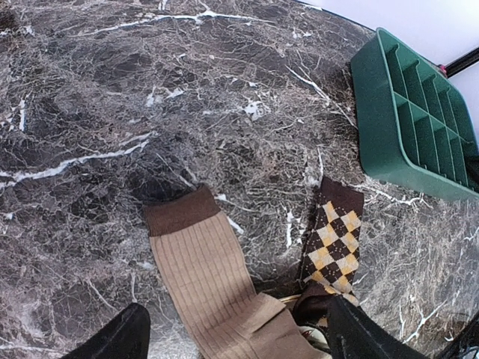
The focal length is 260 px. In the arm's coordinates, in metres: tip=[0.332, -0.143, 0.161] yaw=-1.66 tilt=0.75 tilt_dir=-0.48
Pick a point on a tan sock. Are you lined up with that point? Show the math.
Tan sock: pixel (233, 323)
Going straight down, the gripper lands at: (184, 276)
Gap right in the picture: about 0.040 m
Gap up in the picture: about -0.044 m
Picture right, in the arm's axes = (cos(yaw), sin(yaw)) = (cos(-1.66), sin(-1.66)) = (-0.089, -0.996)
Picture up, in the arm's axes = (-sin(yaw), cos(yaw)) = (0.996, -0.089)
Move = gap right * picture right + gap up * picture up = 0.040 * (-0.089, -0.996) + (-0.044) * (0.996, -0.089) = (-0.047, -0.036) m
New position = tip + move = (0.332, -0.143) + (-0.047, -0.036) = (0.285, -0.179) m
Length of the move = sqrt((-0.047)^2 + (-0.036)^2) = 0.059 m
Lined up (within 0.02 m)? 0.059 >= 0.02, so no
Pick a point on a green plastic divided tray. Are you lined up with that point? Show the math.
Green plastic divided tray: pixel (412, 149)
Going straight down, the gripper lands at: (184, 276)
Gap right in the picture: about 0.292 m
Gap up in the picture: about 0.142 m
Picture right, in the arm's axes = (cos(yaw), sin(yaw)) = (cos(-1.66), sin(-1.66)) = (-0.089, -0.996)
Picture up, in the arm's axes = (-sin(yaw), cos(yaw)) = (0.996, -0.089)
Move = gap right * picture right + gap up * picture up = 0.292 * (-0.089, -0.996) + 0.142 * (0.996, -0.089) = (0.115, -0.303) m
New position = tip + move = (0.332, -0.143) + (0.115, -0.303) = (0.447, -0.446) m
Length of the move = sqrt(0.115^2 + (-0.303)^2) = 0.324 m
Lined up (within 0.02 m)? 0.324 >= 0.02, so no
